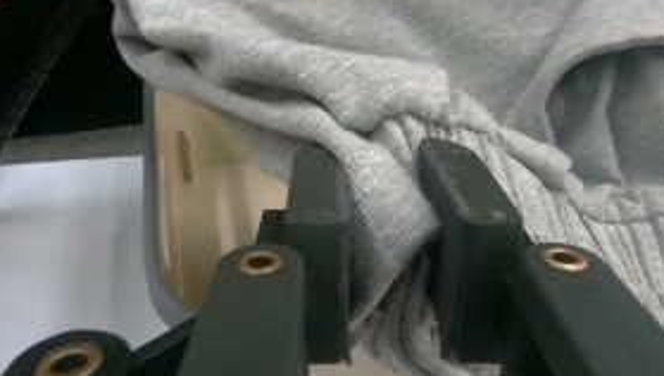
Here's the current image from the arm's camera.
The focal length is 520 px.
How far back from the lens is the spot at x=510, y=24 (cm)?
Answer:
17.1 cm
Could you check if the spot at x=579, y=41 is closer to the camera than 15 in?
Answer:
yes
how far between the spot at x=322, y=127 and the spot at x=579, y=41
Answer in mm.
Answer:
99 mm
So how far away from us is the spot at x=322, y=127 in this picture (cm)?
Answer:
10.7 cm
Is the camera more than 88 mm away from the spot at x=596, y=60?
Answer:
yes
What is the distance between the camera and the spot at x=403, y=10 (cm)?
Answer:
17.4 cm
